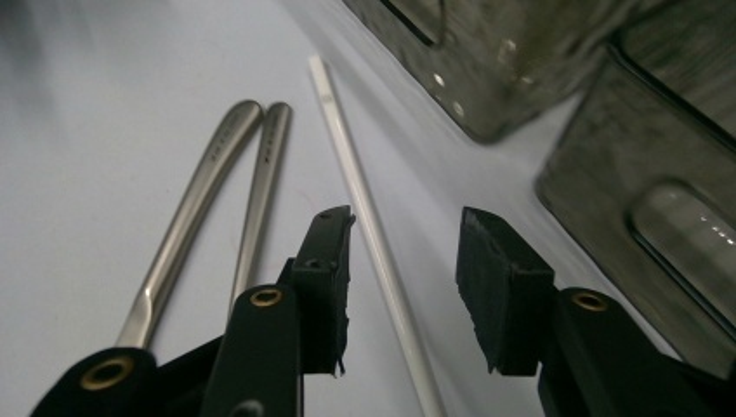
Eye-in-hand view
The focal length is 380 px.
Find the distance between the point at column 193, row 141 and the white chopstick at column 365, row 209. Measure in millimetres. No need to be exact.
Approximately 100 mm.
Find the distance between the point at column 63, row 256 and the point at column 684, row 221. Measure in millimetres. No need to be exact.
Approximately 239 mm.
Find the distance between the point at column 72, row 113 and the point at column 532, row 30. Measure in millimetres. No need to be exact.
Approximately 243 mm.
Find the distance between the point at column 252, row 297 and the point at column 446, row 165. Measure in millimetres. No need to be exact.
Approximately 120 mm.
Order the white chopstick at column 365, row 209 and the point at column 193, row 141 by distance to the camera: which is closest?
The white chopstick at column 365, row 209.
I wonder if the point at column 446, row 165 is further away from the camera than the point at column 72, row 113.
Nope.
Which of the point at column 252, row 297 or the point at column 684, row 221 is the shorter distance from the camera?
The point at column 252, row 297.
The point at column 63, row 256 nearer to the lens than the point at column 532, row 30?
Nope.
